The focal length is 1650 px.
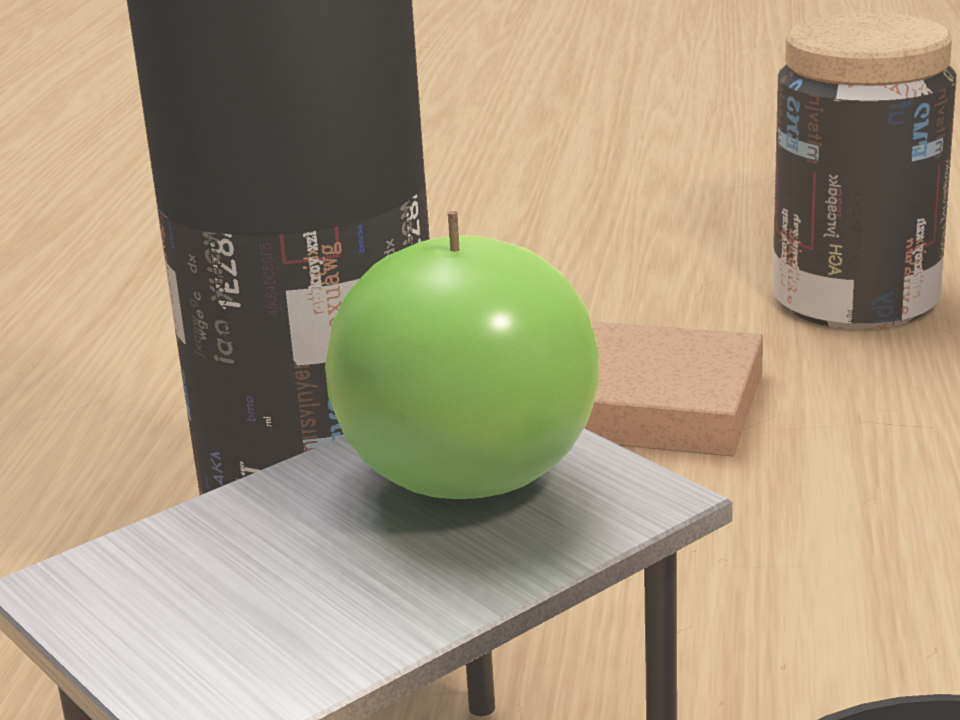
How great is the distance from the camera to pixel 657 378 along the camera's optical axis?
70.1cm

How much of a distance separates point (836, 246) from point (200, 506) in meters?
0.407

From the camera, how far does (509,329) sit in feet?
1.326

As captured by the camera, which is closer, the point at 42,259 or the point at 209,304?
the point at 209,304

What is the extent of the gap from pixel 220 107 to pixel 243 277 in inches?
2.14

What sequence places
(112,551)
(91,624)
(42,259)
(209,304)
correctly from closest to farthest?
(91,624)
(112,551)
(209,304)
(42,259)

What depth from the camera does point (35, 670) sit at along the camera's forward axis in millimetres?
570

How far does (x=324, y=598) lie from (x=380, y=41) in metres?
0.180

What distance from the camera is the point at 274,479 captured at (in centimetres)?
45.5

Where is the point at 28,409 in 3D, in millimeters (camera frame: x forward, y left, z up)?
(753, 206, -23)

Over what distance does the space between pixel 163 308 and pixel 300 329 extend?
351 mm

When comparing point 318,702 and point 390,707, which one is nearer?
point 318,702

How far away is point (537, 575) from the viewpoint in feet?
1.328

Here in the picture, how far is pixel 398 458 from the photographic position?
0.414m

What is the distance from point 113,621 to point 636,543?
5.12 inches

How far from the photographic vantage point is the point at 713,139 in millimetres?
1047

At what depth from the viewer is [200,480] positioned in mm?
569

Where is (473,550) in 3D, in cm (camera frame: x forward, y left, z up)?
(41.7, 0.2, -4.8)

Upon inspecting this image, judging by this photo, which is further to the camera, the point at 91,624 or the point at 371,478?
the point at 371,478

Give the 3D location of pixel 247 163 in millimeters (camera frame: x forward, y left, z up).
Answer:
(493, 69, 59)

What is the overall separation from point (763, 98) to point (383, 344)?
2.508ft

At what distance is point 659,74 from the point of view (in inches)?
46.65

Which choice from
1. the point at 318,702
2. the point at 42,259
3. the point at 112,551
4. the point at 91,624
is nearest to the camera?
the point at 318,702
